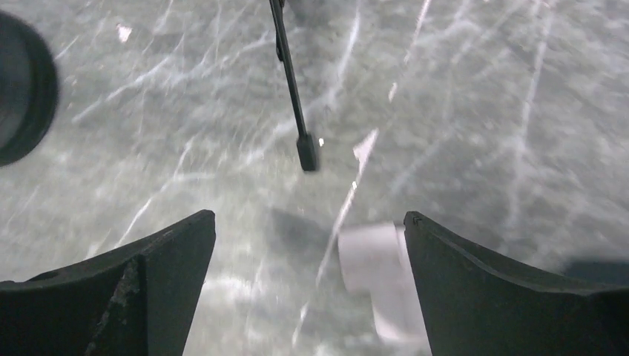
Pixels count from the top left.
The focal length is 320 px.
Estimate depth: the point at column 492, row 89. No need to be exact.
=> 19 cm
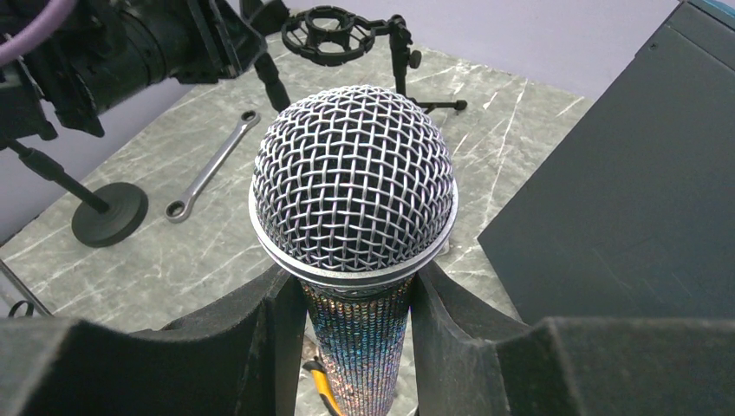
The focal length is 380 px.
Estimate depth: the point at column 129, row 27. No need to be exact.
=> 27 cm
